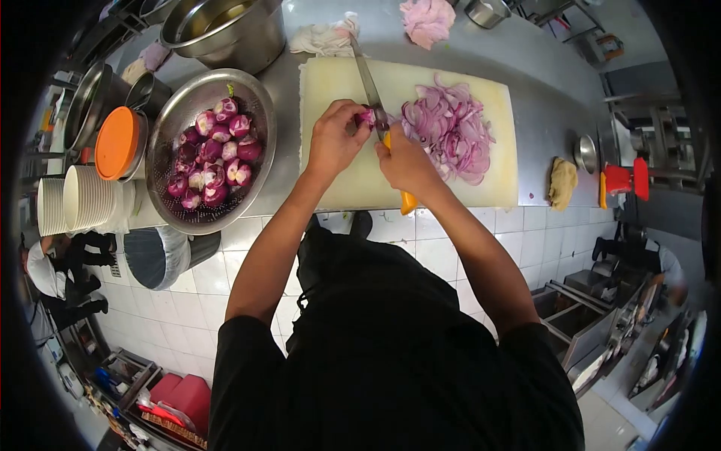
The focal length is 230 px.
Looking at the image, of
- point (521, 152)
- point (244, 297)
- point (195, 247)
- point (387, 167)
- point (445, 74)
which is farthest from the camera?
point (195, 247)

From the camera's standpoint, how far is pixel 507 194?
43.5cm

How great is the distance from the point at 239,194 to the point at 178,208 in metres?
0.136

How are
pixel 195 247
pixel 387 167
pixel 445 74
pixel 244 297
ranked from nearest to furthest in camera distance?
pixel 244 297, pixel 387 167, pixel 445 74, pixel 195 247

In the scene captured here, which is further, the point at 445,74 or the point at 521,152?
the point at 521,152

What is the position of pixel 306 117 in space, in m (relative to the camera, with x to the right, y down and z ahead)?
(-0.110, -0.202, 0.370)

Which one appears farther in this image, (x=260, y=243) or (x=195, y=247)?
(x=195, y=247)

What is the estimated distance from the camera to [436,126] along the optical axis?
37.9cm

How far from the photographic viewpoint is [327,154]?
31.9 centimetres

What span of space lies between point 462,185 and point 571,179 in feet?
1.313

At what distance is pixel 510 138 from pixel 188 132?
0.684 metres

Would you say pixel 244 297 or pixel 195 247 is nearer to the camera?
pixel 244 297

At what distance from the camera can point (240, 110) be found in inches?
14.31

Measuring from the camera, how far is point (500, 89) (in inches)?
15.33

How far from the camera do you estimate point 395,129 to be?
0.342 metres

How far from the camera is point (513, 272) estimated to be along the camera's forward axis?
271 mm

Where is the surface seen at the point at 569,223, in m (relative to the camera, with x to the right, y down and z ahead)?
(1.823, -0.053, 1.476)

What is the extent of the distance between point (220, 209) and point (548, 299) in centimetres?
232.2

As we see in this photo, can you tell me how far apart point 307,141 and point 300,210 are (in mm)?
141

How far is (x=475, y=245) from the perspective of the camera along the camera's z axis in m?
0.283

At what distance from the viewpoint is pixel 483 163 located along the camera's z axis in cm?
40.8

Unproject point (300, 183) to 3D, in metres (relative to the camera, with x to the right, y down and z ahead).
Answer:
(-0.101, -0.069, 0.332)

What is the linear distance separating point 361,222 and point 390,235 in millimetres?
187
